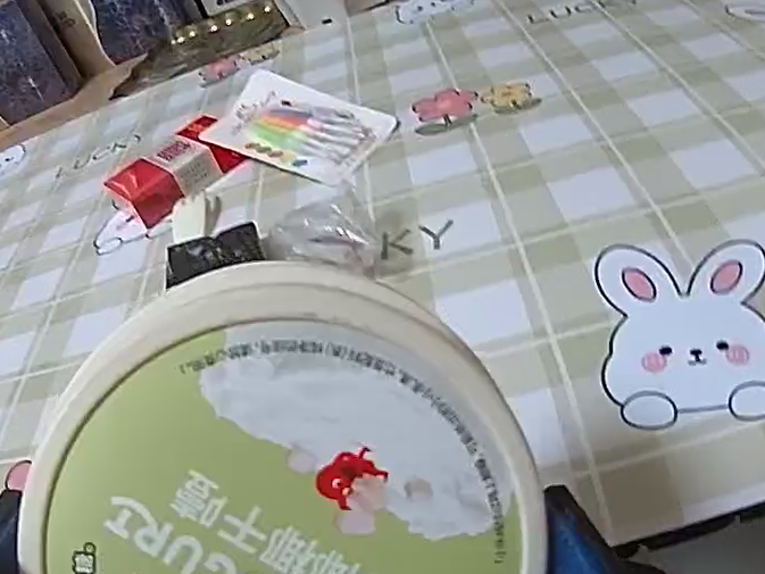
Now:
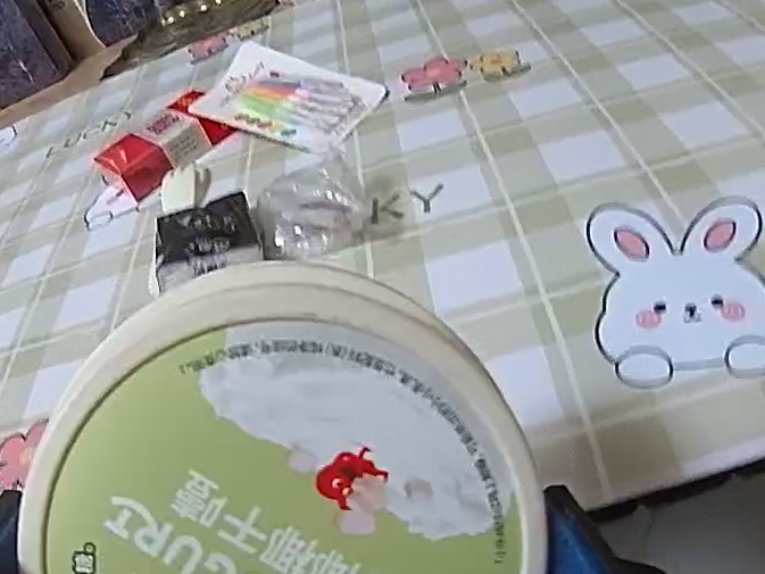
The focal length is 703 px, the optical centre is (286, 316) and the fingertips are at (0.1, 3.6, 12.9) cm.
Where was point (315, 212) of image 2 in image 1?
[326, 247]
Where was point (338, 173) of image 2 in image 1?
[349, 208]
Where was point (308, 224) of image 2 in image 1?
[318, 258]
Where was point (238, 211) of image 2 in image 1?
[248, 243]
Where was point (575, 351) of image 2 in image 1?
[581, 394]
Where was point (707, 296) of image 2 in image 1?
[712, 339]
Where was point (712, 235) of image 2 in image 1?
[718, 277]
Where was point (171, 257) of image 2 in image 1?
[179, 281]
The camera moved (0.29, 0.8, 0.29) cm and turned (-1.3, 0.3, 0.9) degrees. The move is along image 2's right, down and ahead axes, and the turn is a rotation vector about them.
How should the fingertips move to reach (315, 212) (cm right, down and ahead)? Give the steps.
In image 1: (326, 247)
Lens distortion: small
Without the rotation = (326, 247) rotated by (1.3, -0.3, -0.9) degrees = (321, 230)
Parallax in y = 230 - 212 = 18 px
Pixels from centre = 230 - 316 = -86 px
Depth = (focal length * move down - pixels from centre * move ahead) / parallax = (703 * 0.8 - (-86) * 0.29) / 18 = (562.4 - (-24.94)) / 18 = 587.34 / 18 = 32.6 cm
Right of the camera = (x - centre x) * depth / focal length = (315 - 286) * 32.6 / 703 = 1.3 cm
Down from the camera = (y - centre y) * depth / focal length = (212 - 316) * 32.6 / 703 = -4.8 cm
Offset = (right, down, depth) - fingertips = (1.3, -4.8, 32.6) - (0.1, 3.6, 12.9) = (1.2, -8.4, 19.7) cm
Would the fingertips close on that exact spot? no
